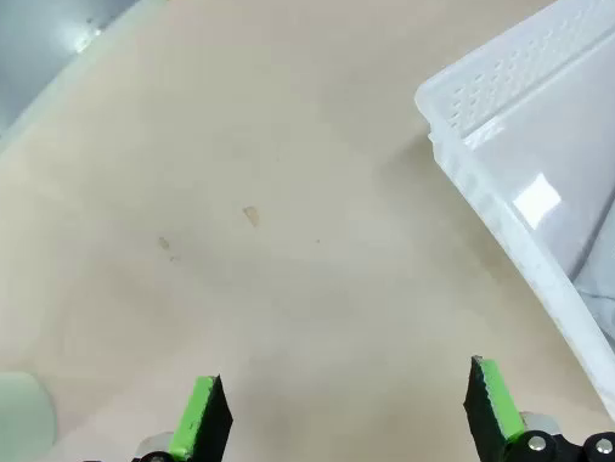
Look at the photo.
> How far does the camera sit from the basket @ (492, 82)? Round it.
20 centimetres
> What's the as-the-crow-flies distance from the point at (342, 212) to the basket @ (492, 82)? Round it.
11 centimetres
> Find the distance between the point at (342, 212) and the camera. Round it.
25 centimetres
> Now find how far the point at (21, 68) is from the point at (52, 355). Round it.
173 centimetres
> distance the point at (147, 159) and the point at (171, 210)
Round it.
4 centimetres
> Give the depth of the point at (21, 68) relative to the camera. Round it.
147 centimetres
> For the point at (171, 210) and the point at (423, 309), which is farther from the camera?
the point at (171, 210)
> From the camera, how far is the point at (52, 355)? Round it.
28 centimetres
